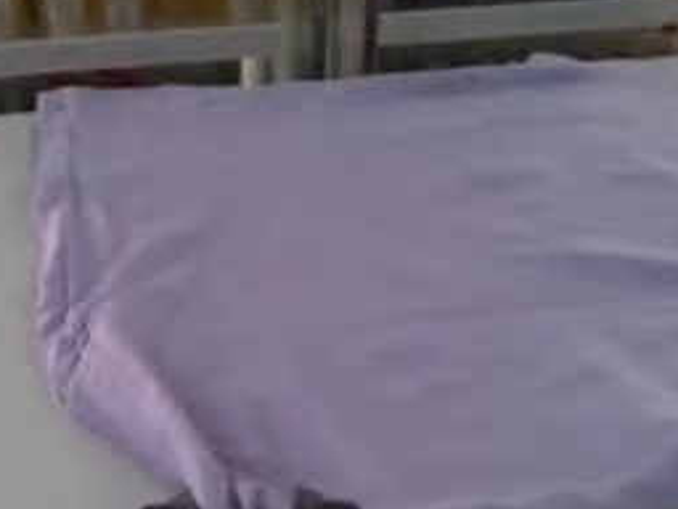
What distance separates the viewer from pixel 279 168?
0.467 meters

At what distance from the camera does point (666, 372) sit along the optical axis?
33.5 cm

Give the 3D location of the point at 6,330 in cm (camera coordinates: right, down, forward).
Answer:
(-13.3, 3.0, 33.4)

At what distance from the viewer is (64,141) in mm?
473

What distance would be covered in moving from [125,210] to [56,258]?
0.054 metres

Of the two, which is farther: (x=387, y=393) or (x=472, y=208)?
(x=472, y=208)

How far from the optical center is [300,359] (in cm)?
32.4

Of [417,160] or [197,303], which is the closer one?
[197,303]

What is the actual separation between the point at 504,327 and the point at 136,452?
6.02 inches

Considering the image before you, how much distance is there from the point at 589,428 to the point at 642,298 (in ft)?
0.277

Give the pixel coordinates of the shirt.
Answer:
[541,266]

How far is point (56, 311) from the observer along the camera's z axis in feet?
1.108

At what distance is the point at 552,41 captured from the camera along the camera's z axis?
147.6cm

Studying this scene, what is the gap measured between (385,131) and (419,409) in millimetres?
249

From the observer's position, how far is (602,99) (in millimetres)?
585

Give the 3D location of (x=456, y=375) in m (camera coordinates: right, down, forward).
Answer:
(0.040, 0.043, 0.318)

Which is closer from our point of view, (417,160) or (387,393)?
(387,393)

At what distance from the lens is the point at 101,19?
1025mm
